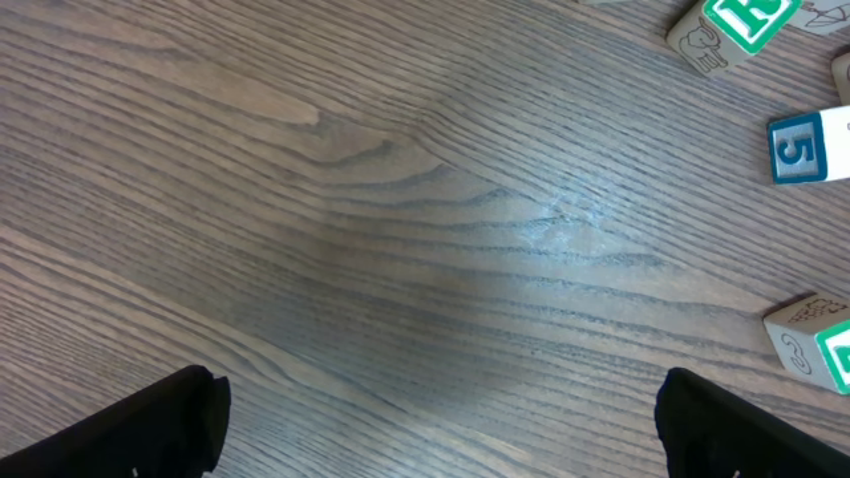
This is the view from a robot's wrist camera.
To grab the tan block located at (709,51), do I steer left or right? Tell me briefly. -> Easy: right.
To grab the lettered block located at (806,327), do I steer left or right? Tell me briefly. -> Easy: right.
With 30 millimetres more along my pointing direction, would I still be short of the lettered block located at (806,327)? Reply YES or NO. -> YES.
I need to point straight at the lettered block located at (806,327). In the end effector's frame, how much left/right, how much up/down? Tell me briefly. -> You'd move 171 millimetres to the right and 47 millimetres down.
